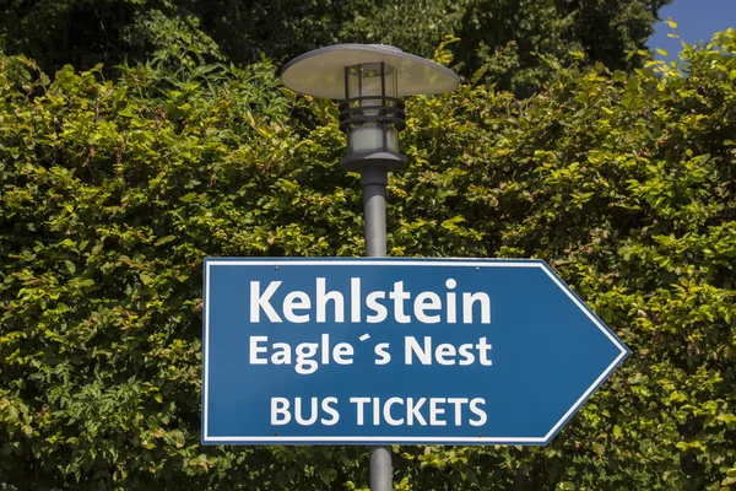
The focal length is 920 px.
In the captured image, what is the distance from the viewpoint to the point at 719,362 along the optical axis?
163 inches

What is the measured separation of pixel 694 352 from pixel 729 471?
52 centimetres

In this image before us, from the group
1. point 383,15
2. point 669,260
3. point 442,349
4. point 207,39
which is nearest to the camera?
point 442,349

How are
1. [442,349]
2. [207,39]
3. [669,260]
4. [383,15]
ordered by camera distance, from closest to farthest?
[442,349] < [669,260] < [207,39] < [383,15]

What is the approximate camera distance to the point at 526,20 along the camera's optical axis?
15.5m

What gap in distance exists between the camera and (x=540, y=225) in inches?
173

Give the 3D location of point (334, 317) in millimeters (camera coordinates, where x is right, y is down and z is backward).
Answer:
(-91, 193, -2469)

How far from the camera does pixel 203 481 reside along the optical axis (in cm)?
450

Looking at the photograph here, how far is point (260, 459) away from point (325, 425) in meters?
2.18

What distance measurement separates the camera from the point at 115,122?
4703 millimetres

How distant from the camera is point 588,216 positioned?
443 cm

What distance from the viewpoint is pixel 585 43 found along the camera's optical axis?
19.3 meters

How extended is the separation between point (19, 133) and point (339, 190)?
1.61 metres

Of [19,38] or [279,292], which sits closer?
[279,292]

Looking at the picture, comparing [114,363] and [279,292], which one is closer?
[279,292]

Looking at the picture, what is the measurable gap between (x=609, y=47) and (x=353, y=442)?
18.0 m

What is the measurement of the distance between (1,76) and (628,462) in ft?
12.0

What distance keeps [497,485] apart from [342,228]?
145cm

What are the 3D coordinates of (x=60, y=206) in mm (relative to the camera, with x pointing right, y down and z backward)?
(-1494, -188, -4453)

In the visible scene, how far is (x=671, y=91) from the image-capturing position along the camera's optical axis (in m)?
4.36

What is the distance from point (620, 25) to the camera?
18.6 meters

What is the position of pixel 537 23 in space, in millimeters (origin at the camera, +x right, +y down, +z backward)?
(2922, -3808, -15750)

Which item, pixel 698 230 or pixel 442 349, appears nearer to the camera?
pixel 442 349
